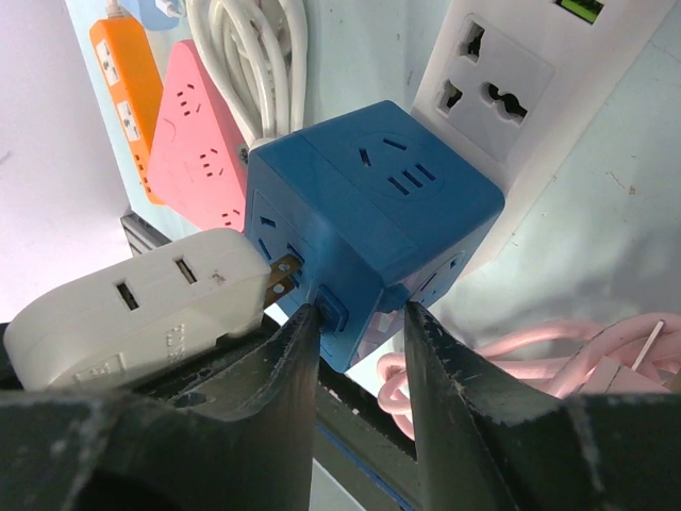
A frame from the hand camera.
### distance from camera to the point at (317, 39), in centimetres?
About 23 cm

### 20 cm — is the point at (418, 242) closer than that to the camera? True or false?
True

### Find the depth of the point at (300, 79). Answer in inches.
About 9 in

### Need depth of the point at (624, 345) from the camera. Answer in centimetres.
About 14 cm

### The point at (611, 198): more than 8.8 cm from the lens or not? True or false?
True

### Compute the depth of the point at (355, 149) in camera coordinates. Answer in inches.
About 6 in

